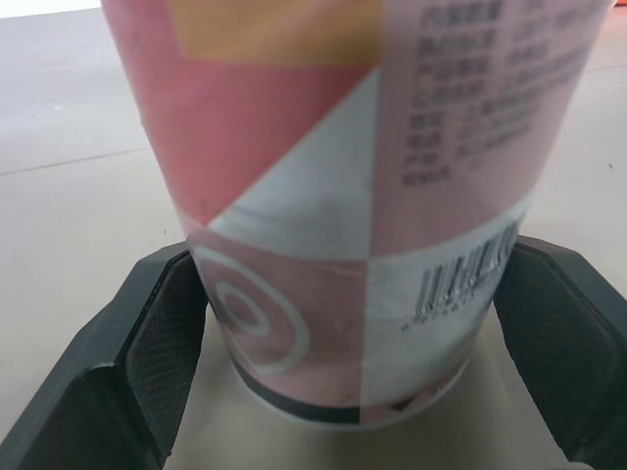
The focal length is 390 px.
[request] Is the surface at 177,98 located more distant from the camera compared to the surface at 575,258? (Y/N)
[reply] N
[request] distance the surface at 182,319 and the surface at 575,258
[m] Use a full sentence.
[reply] The segment joining the surface at 182,319 and the surface at 575,258 has a length of 0.074 m.
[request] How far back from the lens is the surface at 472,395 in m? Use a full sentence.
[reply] The surface at 472,395 sits 0.083 m from the camera.
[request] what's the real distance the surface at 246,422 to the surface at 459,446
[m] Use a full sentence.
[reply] The segment joining the surface at 246,422 and the surface at 459,446 has a length of 0.044 m.
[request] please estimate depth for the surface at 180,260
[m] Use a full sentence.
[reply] The camera is separated from the surface at 180,260 by 0.075 m.
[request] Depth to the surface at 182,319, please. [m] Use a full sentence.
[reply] The scene depth at the surface at 182,319 is 0.074 m.
